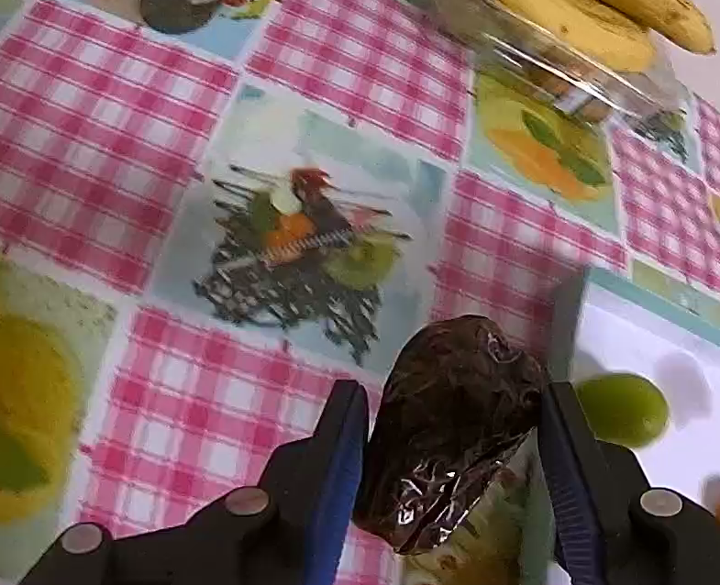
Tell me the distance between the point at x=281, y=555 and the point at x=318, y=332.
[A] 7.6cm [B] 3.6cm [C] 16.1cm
[C] 16.1cm
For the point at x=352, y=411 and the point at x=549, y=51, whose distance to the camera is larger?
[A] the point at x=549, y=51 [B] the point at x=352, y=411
[A] the point at x=549, y=51
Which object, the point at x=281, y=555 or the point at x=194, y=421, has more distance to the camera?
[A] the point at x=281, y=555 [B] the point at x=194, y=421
[B] the point at x=194, y=421
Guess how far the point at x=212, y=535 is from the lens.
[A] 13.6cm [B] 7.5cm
[B] 7.5cm
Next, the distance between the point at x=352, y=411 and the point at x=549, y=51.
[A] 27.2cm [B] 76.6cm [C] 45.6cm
[A] 27.2cm
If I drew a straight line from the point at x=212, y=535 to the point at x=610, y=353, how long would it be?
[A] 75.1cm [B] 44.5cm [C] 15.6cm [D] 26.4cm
[D] 26.4cm
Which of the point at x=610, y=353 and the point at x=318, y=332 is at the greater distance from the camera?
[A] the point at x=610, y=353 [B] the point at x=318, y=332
[A] the point at x=610, y=353
